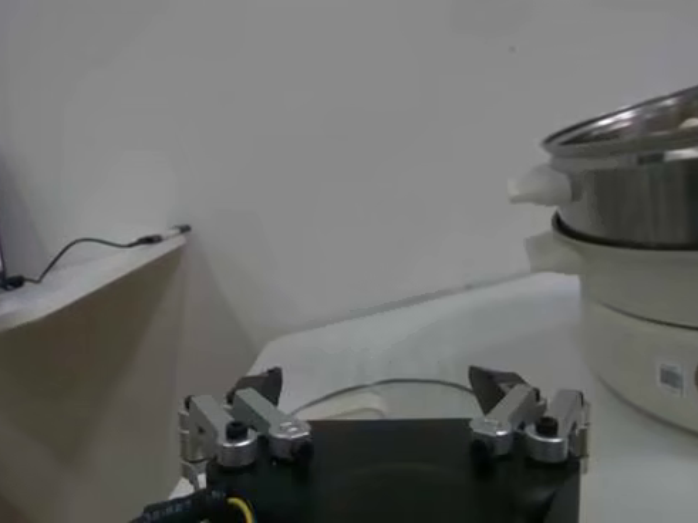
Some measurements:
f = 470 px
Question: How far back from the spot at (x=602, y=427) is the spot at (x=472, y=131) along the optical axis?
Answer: 304 millimetres

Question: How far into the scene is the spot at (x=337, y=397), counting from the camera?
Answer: 532 millimetres

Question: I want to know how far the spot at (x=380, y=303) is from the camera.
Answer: 757 millimetres

